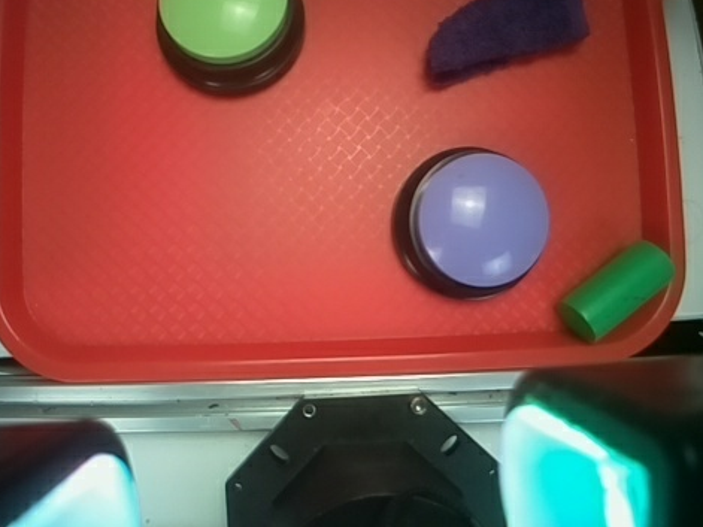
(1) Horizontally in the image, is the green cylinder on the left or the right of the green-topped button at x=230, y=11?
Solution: right
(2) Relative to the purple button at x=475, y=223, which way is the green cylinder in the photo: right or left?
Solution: right
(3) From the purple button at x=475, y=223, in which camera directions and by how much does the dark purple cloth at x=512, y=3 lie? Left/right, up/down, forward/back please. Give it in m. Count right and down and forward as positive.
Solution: +0.030, -0.131, +0.018
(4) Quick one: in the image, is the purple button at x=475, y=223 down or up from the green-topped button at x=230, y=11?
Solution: down
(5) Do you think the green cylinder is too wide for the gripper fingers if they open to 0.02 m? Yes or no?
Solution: Yes.
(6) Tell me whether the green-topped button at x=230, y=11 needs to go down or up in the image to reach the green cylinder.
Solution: down
